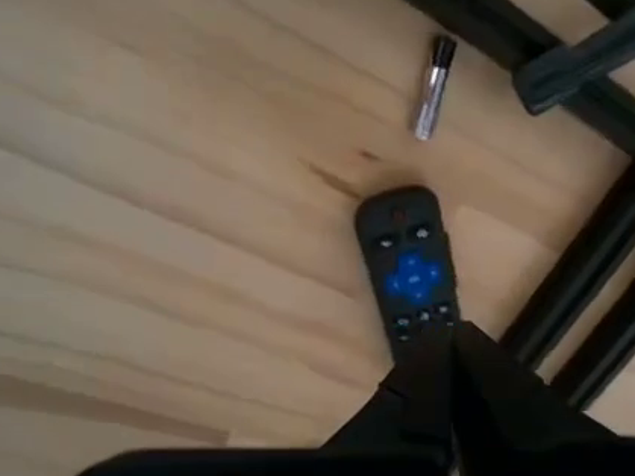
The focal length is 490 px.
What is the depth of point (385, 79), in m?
0.219
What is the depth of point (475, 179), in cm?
24.8
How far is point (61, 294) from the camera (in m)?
0.235
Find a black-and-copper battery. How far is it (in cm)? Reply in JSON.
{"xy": [444, 46], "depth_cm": 21.5}
